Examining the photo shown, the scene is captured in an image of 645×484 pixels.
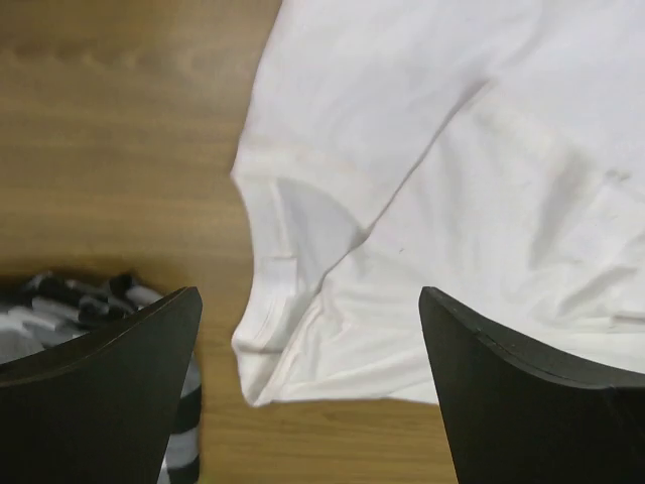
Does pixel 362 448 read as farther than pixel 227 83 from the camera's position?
Yes

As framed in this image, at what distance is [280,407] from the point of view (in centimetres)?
35.2

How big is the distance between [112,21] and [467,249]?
274 millimetres

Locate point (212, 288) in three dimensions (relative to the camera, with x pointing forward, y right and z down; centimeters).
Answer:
(30.7, -8.8, 3.3)

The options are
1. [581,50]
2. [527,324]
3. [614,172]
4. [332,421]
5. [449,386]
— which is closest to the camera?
[449,386]

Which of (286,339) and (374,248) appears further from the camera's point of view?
(286,339)

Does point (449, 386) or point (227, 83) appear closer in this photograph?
point (449, 386)

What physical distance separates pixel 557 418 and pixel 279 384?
0.296 meters

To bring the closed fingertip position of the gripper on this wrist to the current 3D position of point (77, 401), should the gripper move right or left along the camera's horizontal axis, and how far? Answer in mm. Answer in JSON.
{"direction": "left", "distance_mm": 43}

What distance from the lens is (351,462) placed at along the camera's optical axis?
0.375 metres

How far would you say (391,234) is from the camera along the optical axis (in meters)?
0.282

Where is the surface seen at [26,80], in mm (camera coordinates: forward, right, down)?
(252, -193, -108)

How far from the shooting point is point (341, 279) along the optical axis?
296 millimetres

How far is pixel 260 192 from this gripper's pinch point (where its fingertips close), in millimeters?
145

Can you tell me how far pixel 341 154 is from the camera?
0.868 feet

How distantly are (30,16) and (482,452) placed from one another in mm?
323

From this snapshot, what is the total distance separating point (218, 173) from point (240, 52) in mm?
79

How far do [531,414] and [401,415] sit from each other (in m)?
0.307

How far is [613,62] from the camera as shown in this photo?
0.236m

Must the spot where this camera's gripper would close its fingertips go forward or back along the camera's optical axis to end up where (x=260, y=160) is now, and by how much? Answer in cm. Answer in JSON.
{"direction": "forward", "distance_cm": 11.9}

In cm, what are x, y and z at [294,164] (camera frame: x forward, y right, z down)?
(26.8, -2.1, -5.6)

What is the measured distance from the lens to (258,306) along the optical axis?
0.310 meters

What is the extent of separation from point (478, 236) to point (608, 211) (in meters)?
0.089

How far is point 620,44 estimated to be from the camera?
0.765 feet

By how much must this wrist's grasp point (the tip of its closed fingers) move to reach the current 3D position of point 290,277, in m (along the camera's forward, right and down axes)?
(0.151, -0.020, 0.005)

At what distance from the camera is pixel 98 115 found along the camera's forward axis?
26.0 centimetres

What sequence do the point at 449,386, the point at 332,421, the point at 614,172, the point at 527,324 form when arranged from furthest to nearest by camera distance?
1. the point at 332,421
2. the point at 527,324
3. the point at 614,172
4. the point at 449,386
